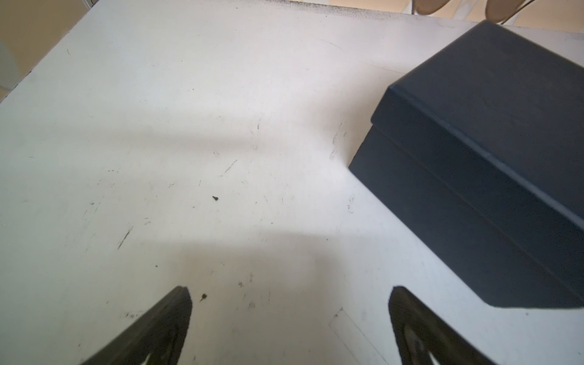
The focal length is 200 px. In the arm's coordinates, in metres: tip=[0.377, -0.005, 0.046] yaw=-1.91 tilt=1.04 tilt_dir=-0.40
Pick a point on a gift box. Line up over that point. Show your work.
Gift box: at (489, 158)
Going straight down, the gripper lands at: (285, 303)
Error right in the image: about 0.087 m
Error up in the image: about 0.049 m
Image right, in the arm's axes = (cos(yaw), sin(yaw)) = (cos(-1.91), sin(-1.91)) = (-0.333, -0.943)
Image up, in the arm's axes = (-sin(yaw), cos(yaw)) = (0.943, -0.333)
Move = error right * image right + error up * image up = 0.087 * (-0.333, -0.943) + 0.049 * (0.943, -0.333) = (0.017, -0.098) m
New position = tip + move = (0.377, -0.005) + (0.017, -0.098) = (0.394, -0.103) m
Distance to move = sqrt(0.017^2 + (-0.098)^2) = 0.099 m
Lined up to begin with (within 0.02 m)? 0.099 >= 0.02, so no
